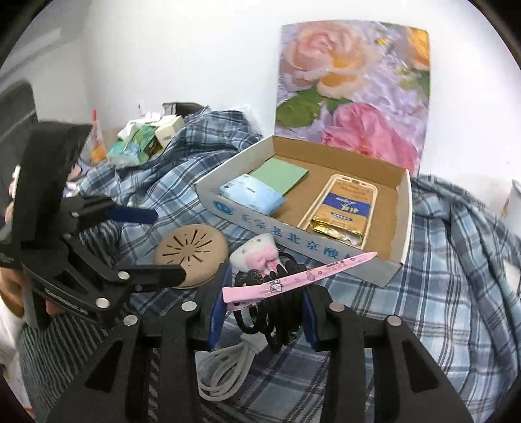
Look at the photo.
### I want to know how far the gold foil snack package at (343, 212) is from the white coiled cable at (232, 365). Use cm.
Approx. 17.8 centimetres.

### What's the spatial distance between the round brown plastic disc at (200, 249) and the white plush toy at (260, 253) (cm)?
Approx. 6.3 centimetres.

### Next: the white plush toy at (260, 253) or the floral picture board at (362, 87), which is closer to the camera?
The white plush toy.

